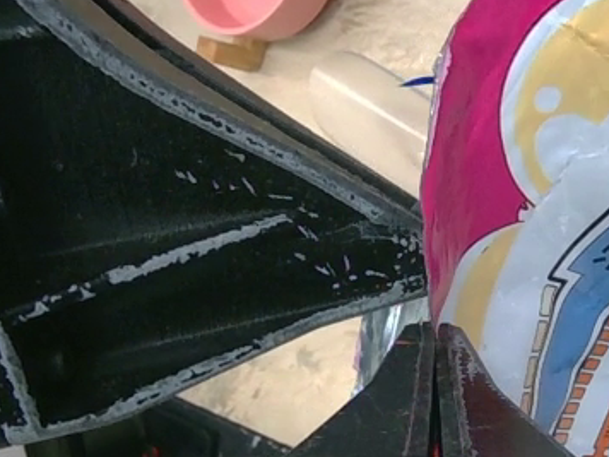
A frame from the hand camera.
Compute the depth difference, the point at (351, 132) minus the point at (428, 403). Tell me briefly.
40.5 cm farther.

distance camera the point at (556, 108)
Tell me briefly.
It's about 14.2 cm away.

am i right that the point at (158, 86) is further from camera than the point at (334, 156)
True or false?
false

